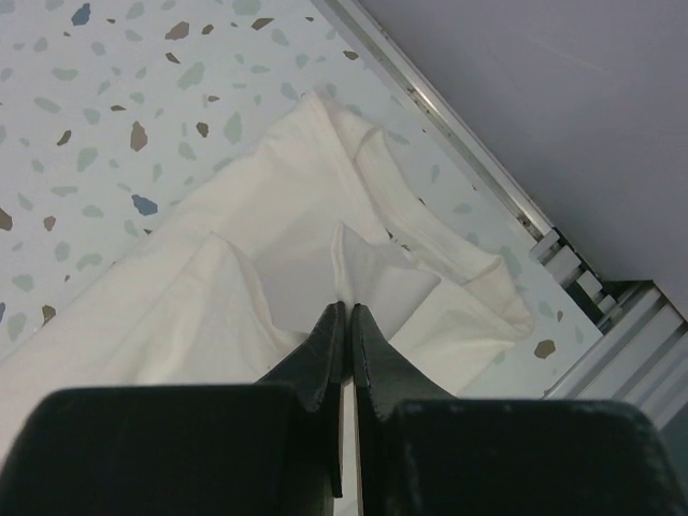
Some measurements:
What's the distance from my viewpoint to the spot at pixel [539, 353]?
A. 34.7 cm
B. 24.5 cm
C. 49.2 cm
A
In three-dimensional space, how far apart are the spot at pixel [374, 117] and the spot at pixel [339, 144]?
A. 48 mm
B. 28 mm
A
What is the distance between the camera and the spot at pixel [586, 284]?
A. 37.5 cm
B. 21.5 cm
A
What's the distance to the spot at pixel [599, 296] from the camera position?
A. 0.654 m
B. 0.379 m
B
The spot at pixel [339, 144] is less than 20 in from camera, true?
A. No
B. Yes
B
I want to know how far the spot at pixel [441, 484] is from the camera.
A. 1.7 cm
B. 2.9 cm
B
